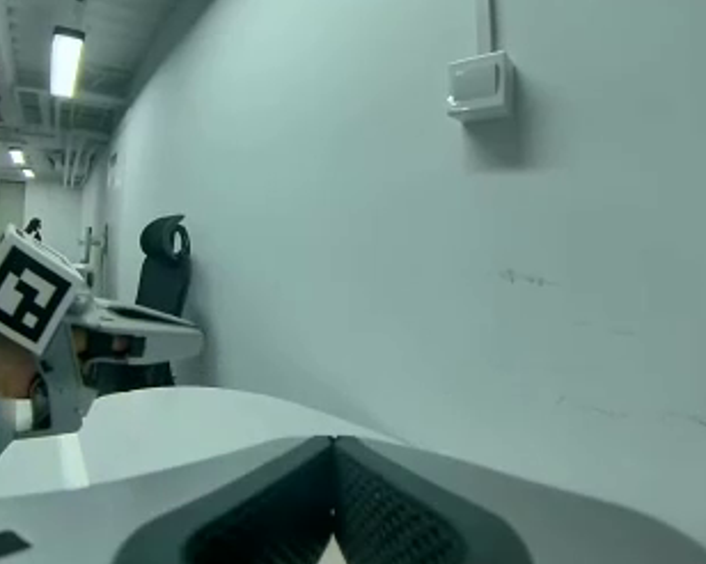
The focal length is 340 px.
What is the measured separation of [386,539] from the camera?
0.078m

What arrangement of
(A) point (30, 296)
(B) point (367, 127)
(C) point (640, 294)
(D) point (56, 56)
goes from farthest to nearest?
(D) point (56, 56)
(B) point (367, 127)
(C) point (640, 294)
(A) point (30, 296)

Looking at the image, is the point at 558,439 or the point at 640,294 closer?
the point at 640,294

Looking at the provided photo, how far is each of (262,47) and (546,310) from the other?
40.71 inches

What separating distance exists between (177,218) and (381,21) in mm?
901

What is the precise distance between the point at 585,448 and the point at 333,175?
2.065 feet

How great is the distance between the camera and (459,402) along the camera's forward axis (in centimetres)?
49.9

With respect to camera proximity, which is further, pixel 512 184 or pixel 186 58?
pixel 186 58

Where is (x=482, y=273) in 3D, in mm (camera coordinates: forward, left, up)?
(473, -183, 11)

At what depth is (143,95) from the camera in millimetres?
2210

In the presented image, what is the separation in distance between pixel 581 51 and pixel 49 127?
17.633 ft

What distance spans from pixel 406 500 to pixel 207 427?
62.1 cm

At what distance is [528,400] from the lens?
0.425m

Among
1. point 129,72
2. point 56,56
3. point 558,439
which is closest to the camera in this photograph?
point 558,439

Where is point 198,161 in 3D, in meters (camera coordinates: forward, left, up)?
(1.249, 0.607, 0.471)

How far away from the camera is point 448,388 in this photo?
51.3cm

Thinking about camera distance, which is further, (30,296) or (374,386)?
(374,386)

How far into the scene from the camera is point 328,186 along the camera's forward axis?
0.699 meters

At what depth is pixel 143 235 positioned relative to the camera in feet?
3.998

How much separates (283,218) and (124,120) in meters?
3.134

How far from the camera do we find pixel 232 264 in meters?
1.026

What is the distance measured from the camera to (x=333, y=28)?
0.678m

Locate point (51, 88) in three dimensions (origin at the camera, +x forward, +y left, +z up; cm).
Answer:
(214.8, 258.0, 164.8)
